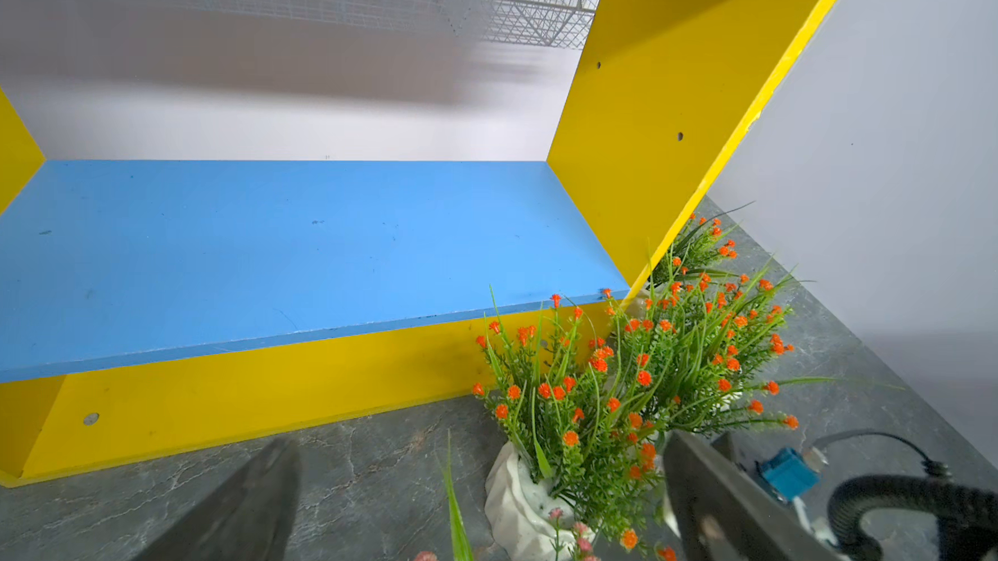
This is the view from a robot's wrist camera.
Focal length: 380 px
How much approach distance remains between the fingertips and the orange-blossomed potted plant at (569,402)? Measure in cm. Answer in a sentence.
The orange-blossomed potted plant at (569,402) lies ahead of the gripper tips, along the gripper axis, by 11.8 centimetres.
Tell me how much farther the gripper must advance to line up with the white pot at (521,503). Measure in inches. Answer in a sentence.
The axial distance from the jaws to the white pot at (521,503) is 4.1 inches.
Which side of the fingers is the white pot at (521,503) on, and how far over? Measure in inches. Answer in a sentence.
The lateral shift required before the jaws line up with the white pot at (521,503) is 1.3 inches right.
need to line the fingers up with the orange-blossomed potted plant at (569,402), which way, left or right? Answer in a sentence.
The side of the gripper that the orange-blossomed potted plant at (569,402) is on is the right.
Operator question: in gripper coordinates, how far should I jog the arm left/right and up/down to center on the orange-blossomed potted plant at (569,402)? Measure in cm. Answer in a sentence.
In gripper coordinates, pointing the fingers straight at the orange-blossomed potted plant at (569,402) calls for a shift of 6.3 centimetres right and 11.3 centimetres down.
